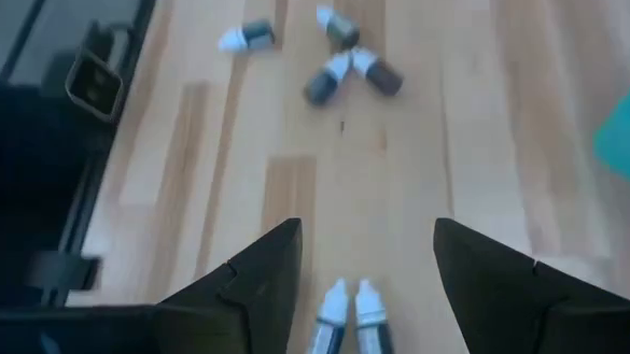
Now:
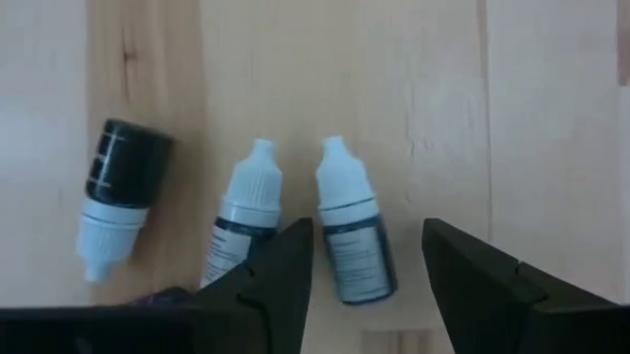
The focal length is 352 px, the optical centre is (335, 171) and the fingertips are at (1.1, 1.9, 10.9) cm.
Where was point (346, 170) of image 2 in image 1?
[369, 296]
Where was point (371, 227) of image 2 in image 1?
[376, 326]
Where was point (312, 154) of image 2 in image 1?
[356, 288]
